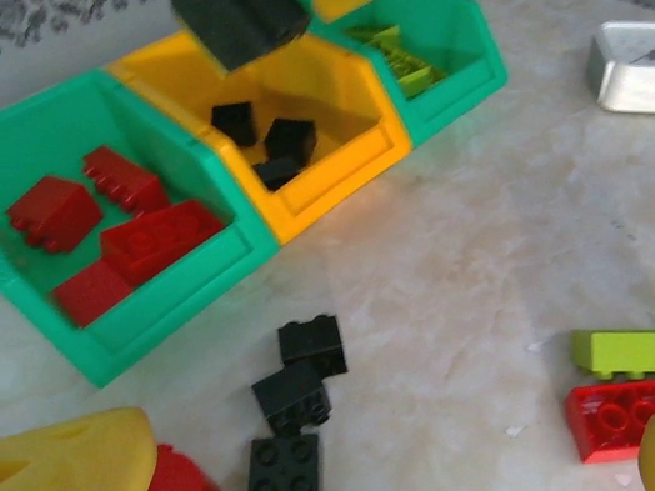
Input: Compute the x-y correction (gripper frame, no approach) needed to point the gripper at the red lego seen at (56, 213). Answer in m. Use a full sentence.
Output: To line the gripper up with the red lego seen at (56, 213) in its own frame, it should move 0.217 m left and 0.039 m down.
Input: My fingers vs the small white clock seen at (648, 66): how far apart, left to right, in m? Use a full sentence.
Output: I need to move sideways to line up with the small white clock seen at (648, 66), and the move is 0.200 m right.
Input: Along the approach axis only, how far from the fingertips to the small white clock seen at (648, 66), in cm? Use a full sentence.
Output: The approach depth from the fingertips to the small white clock seen at (648, 66) is about 34.6 cm.
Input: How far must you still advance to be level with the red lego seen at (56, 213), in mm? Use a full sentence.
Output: Along the gripper's pointing direction, the red lego seen at (56, 213) lies ahead of the fingertips by 222 mm.
